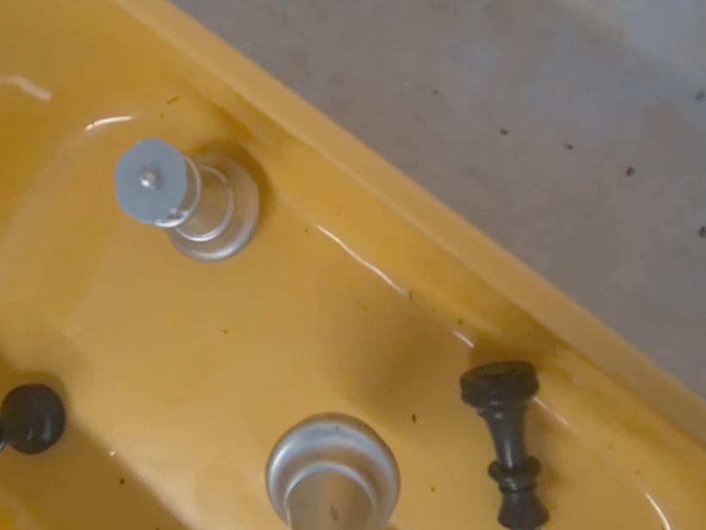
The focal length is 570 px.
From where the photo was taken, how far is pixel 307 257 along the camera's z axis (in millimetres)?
170

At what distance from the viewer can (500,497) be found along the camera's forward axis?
0.535 ft

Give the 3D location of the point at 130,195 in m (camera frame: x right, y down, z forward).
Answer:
(-0.052, -0.015, 0.131)

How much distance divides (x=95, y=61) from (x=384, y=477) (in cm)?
11.8

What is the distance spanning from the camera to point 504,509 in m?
0.153

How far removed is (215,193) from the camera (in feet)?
0.505

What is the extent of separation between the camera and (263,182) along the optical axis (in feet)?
0.562

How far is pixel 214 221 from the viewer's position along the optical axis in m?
0.156

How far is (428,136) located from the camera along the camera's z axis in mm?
169

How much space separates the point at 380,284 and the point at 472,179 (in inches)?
1.49

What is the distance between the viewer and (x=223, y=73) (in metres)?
0.108

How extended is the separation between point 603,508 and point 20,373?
0.182 metres

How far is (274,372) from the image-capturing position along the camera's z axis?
0.564 ft

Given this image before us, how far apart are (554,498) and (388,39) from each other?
12.9 cm

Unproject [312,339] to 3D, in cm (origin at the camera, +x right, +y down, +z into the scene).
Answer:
(-1.3, 2.1, 17.0)

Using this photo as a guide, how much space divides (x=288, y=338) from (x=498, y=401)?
0.062 metres

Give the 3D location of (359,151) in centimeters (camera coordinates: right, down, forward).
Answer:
(0.1, -1.9, 10.6)
